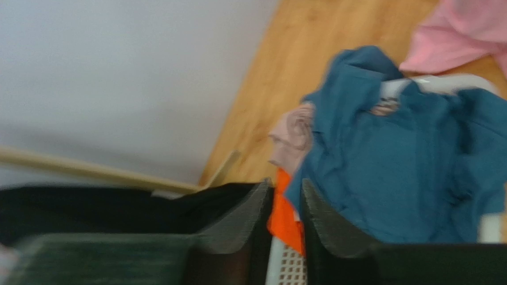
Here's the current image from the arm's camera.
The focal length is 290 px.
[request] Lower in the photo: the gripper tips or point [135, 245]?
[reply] point [135, 245]
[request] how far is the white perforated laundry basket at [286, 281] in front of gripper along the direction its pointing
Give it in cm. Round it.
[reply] 4
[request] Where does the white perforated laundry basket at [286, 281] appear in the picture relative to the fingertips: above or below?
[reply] below
